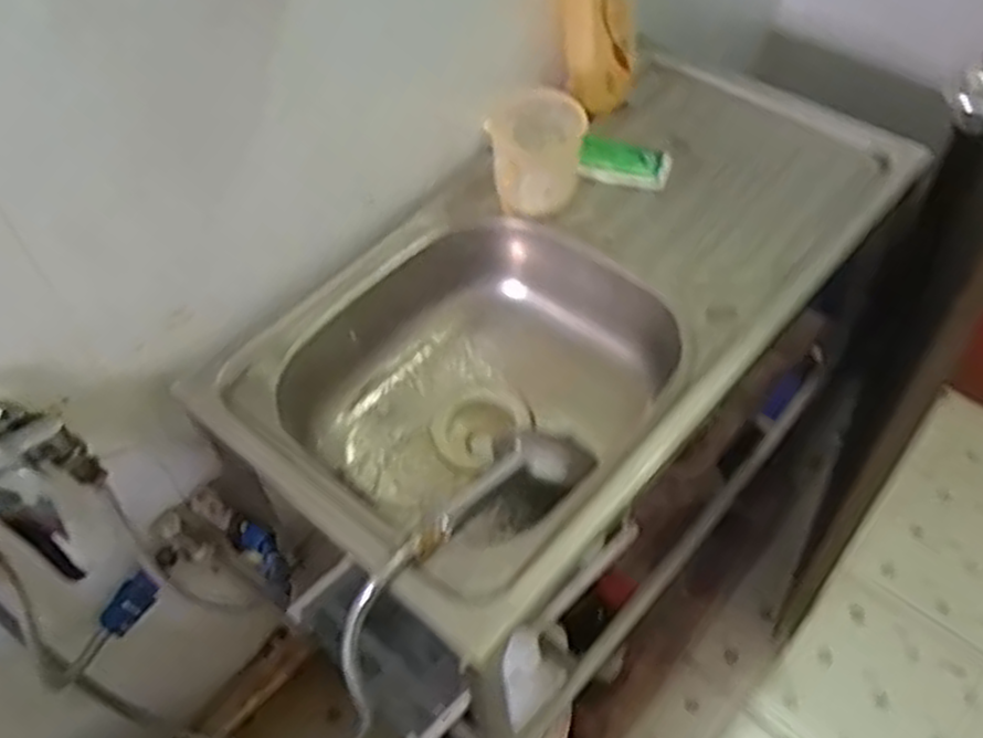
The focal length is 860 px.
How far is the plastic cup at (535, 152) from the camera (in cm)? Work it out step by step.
Endpoints: (535, 87), (535, 218)
True span ≈ 13.7 cm
Span in the image = 218 - 87 = 131 px
Depth = focal length × true span / span in the image = 860 × 13.7 / 131 = 89.9 cm
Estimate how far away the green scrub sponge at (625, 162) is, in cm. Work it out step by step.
Endpoints: (579, 153), (669, 175)
True span ≈ 10.0 cm
Span in the image = √((669 - 579)² + (175 - 153)²) = 93 px
Depth = focal length × true span / span in the image = 860 × 10.0 / 93 = 92.5 cm
